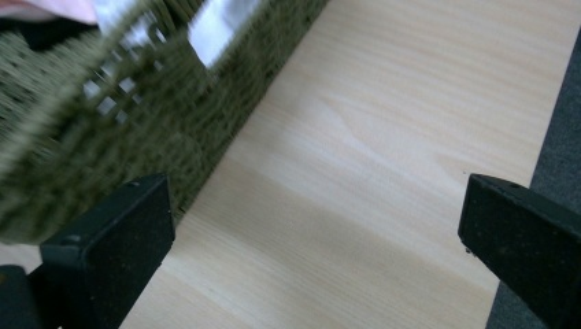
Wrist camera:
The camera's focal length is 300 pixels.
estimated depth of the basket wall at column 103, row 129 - 4.0 inches
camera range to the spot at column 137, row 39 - 3.8 inches
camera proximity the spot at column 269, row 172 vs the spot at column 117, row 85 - the spot at column 117, row 85
